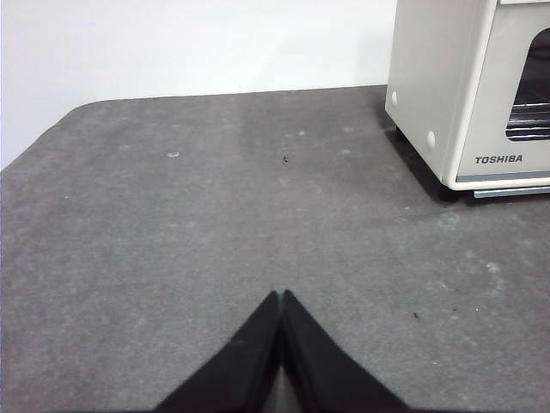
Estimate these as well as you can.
How far does the camera sit from pixel (259, 166)? No need to be exact. 46 centimetres
How far does the camera sit from pixel (501, 101)? No need to be exact. 31 centimetres
How far does the camera sit from pixel (31, 166)? No need to be exact. 48 centimetres
